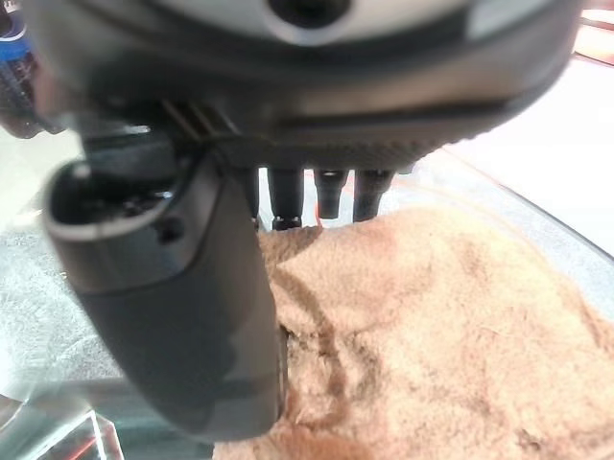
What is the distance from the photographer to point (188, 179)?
0.167ft

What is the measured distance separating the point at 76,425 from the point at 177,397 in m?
0.157

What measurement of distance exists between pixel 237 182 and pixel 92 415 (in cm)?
18.8

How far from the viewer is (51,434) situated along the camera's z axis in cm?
15.9

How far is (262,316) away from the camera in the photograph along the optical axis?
0.239 feet

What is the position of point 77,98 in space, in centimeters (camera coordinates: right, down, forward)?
(-3.8, -2.3, 4.8)

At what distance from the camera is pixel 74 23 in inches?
1.52

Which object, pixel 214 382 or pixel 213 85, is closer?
pixel 213 85

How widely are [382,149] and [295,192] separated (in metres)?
0.061

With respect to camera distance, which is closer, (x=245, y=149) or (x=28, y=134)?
(x=245, y=149)

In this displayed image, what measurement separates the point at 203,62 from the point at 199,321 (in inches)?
1.79

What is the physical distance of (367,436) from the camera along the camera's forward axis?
9.7 centimetres

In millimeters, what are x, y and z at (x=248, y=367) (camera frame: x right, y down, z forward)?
(-14, 32, 71)

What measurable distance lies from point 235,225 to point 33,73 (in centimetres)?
32.1

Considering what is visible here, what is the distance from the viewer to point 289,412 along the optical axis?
10.3cm

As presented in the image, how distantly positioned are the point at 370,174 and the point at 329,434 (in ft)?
0.307

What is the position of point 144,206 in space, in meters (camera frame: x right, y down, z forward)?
(-0.028, -0.005, 0.049)

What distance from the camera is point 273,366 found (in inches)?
3.21

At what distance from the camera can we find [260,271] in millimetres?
71

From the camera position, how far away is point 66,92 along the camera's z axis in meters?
0.047

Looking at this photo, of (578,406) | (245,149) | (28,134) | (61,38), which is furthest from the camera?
(28,134)

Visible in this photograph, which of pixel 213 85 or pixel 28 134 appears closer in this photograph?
pixel 213 85

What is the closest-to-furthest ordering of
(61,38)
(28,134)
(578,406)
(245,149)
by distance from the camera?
(61,38) → (245,149) → (578,406) → (28,134)
